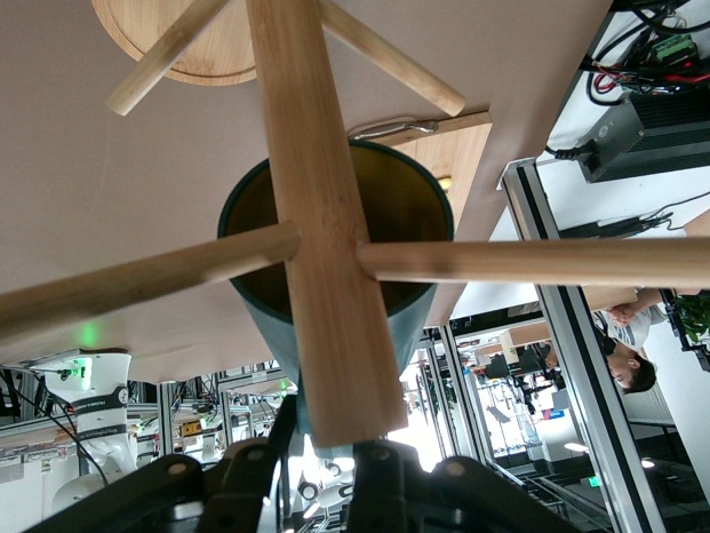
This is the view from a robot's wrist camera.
Of the cup seen at 415,209 and pixel 470,199, the one sitting further away is pixel 470,199.
Measured from the camera, pixel 451,21 is 363mm away.
Checking pixel 577,82 against pixel 137,483, the farther from the camera turns out to be pixel 577,82.
Comparing pixel 214,355 and pixel 137,14, the more distant object is pixel 214,355.
The estimated depth of pixel 111,103 from the camera is 185mm.
